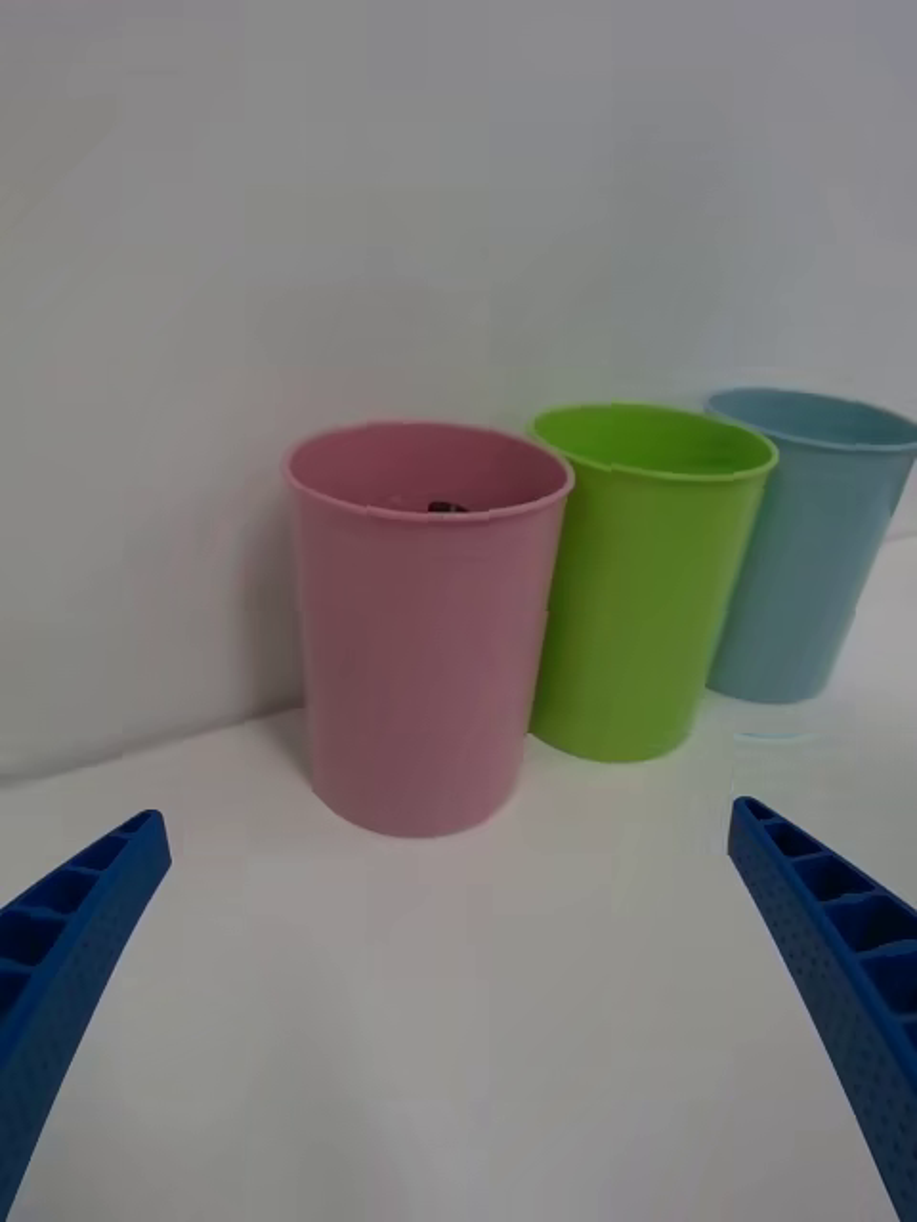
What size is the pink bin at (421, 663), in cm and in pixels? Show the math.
Physical span: about 26.7 cm
Opposite edges: (428, 424), (428, 835)
Span in the image = 835 - 424 = 411 px
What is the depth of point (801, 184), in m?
0.578
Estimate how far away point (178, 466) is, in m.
0.459
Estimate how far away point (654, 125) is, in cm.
49.8
